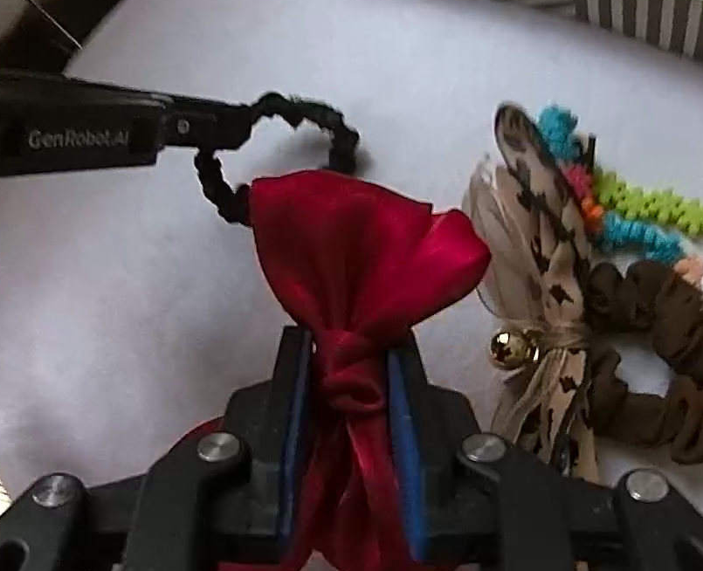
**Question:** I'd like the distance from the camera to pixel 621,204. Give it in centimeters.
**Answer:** 16.6 centimeters

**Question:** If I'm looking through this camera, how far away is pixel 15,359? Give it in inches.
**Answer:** 10.1 inches

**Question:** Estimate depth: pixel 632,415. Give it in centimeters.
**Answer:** 13.7 centimeters

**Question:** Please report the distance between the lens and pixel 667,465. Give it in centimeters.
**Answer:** 13.9 centimeters

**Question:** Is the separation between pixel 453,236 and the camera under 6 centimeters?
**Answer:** no

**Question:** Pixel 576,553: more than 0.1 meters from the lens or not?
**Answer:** no

